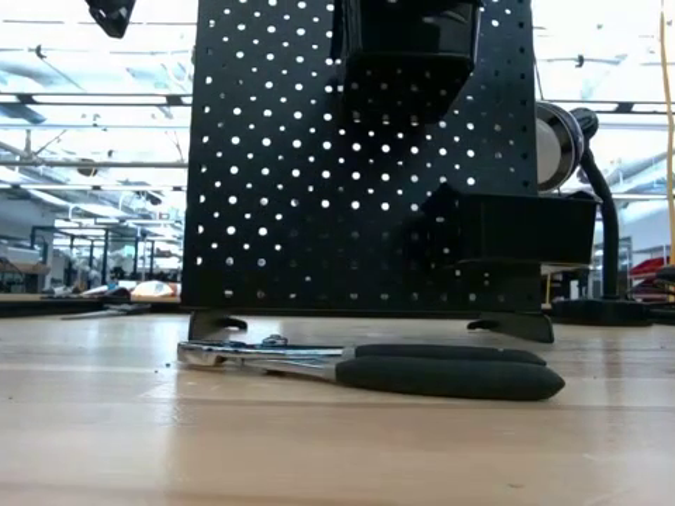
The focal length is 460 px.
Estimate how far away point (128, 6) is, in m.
0.487
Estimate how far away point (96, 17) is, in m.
0.457
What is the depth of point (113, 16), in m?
0.487
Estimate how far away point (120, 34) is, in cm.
48.1
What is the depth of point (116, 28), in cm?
47.2
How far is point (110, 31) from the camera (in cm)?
47.8
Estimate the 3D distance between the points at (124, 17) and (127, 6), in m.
0.013
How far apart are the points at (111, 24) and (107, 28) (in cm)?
1.3
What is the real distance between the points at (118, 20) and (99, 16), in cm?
3.6
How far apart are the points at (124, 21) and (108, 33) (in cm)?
2.1
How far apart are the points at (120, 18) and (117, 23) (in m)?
0.006
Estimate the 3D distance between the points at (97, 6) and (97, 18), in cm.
1.6
